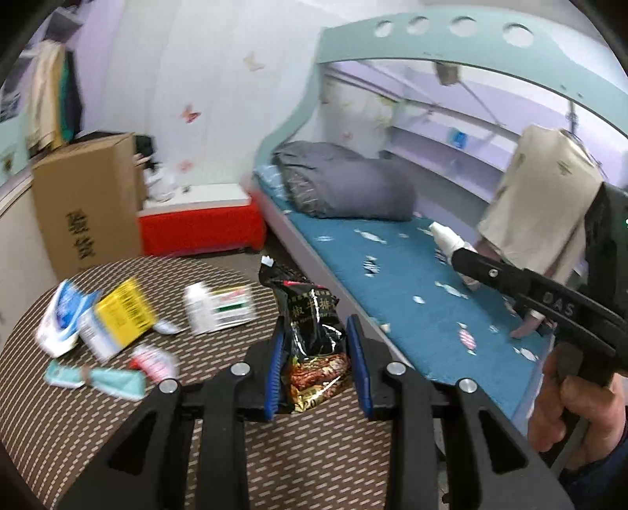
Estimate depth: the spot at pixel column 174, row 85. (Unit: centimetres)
95.3 cm
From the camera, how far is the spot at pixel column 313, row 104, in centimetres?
146.2 cm
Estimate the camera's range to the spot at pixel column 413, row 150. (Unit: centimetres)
175.5 cm
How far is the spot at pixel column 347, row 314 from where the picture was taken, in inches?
34.7 in
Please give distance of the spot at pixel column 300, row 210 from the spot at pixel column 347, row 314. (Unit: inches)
25.0 in
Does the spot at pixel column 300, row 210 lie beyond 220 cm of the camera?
No
